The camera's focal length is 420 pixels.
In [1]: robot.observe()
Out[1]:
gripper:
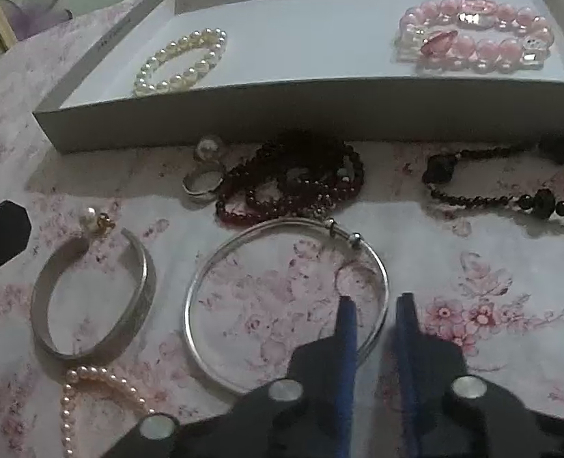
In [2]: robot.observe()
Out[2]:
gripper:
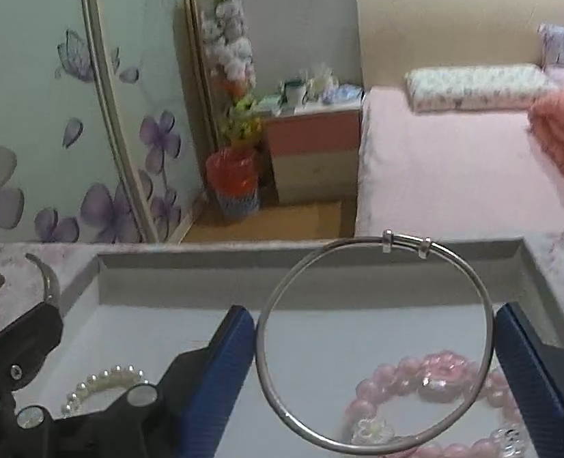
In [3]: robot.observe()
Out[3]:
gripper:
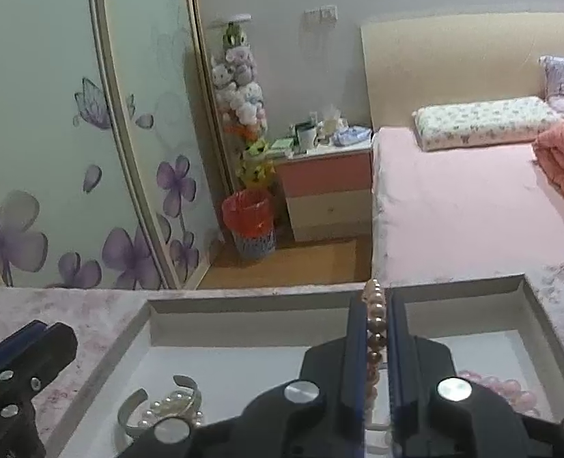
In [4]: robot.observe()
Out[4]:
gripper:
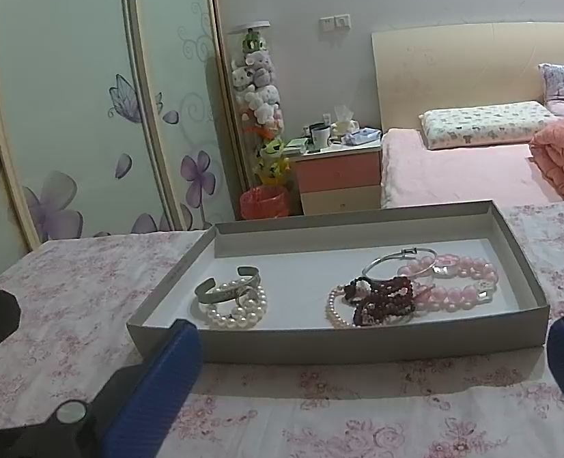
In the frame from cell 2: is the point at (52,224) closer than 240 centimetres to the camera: Yes.
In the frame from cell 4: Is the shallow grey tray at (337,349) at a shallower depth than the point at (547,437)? No.
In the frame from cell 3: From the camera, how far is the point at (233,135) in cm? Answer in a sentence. The camera is 221.5 centimetres from the point at (233,135).
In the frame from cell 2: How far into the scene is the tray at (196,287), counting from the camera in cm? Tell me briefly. 30.5 centimetres or so.
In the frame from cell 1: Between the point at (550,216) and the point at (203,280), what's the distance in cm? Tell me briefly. Around 13.1 centimetres.
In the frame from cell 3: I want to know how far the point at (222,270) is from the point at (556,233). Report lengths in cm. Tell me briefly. 155.8 centimetres
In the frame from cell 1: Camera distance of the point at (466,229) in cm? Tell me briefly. 13.8 centimetres, roughly.
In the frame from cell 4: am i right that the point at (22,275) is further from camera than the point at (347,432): Yes.
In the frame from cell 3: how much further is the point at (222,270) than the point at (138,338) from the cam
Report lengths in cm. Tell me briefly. Around 174.0 centimetres deeper.
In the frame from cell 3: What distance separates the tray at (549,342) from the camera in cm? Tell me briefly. 22.5 centimetres from the camera.
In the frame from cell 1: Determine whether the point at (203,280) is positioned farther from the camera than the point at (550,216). Yes.
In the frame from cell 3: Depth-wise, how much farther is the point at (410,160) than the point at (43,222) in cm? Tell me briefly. 46.8 centimetres, approximately.
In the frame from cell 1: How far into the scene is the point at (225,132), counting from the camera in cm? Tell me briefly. 19.5 centimetres from the camera.
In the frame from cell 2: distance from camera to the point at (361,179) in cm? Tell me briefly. Roughly 124.1 centimetres.
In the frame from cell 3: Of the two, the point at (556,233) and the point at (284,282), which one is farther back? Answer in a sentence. I'd go with the point at (284,282).
